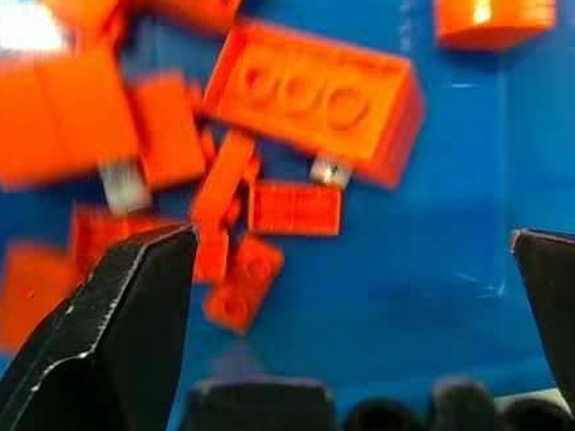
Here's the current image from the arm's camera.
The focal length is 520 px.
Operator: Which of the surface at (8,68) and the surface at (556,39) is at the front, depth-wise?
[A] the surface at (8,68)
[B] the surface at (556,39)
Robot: [A]
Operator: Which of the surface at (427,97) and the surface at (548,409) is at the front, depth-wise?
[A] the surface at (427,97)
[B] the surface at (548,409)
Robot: [B]
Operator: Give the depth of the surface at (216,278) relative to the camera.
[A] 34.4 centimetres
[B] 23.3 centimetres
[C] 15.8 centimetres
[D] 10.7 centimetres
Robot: [C]
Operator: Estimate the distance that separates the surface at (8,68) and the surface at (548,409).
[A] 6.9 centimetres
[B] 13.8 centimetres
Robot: [B]
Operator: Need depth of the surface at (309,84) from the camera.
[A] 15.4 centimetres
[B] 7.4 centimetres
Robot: [A]
